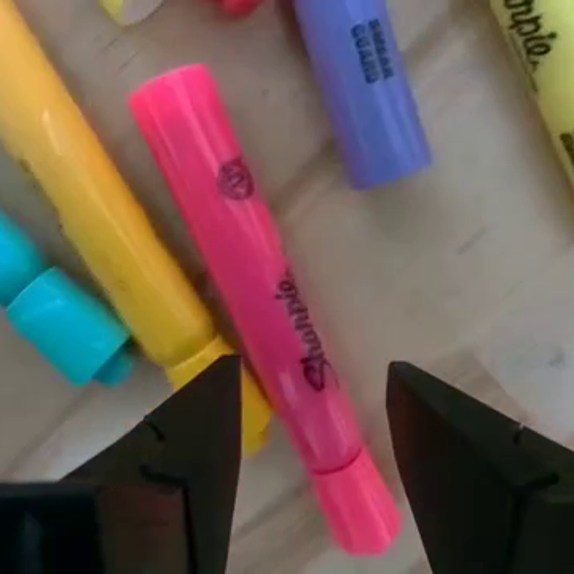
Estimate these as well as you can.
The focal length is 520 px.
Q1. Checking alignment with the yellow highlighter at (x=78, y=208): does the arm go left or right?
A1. left

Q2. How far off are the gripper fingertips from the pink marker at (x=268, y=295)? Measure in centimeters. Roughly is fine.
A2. 2

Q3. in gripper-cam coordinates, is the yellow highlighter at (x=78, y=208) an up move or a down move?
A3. up

